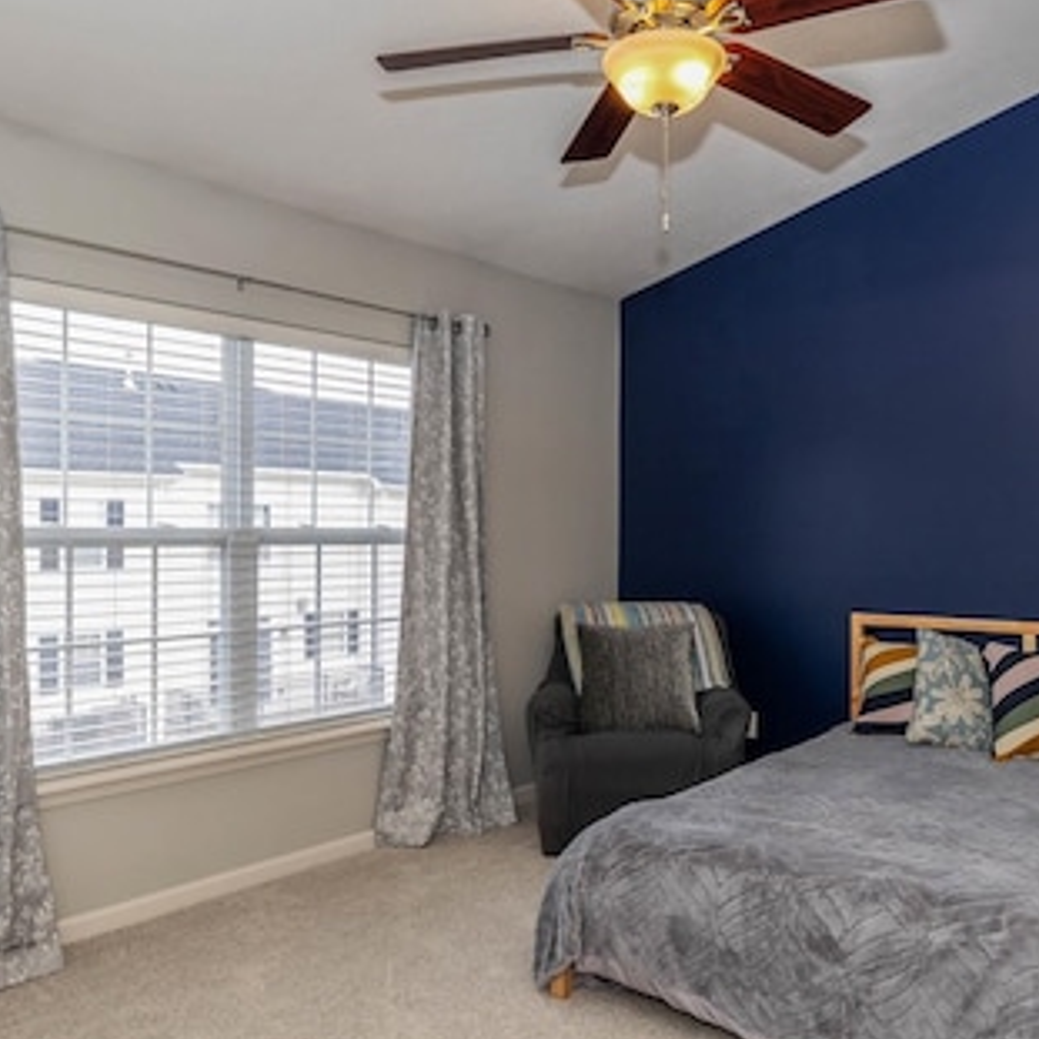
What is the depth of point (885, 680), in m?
3.959
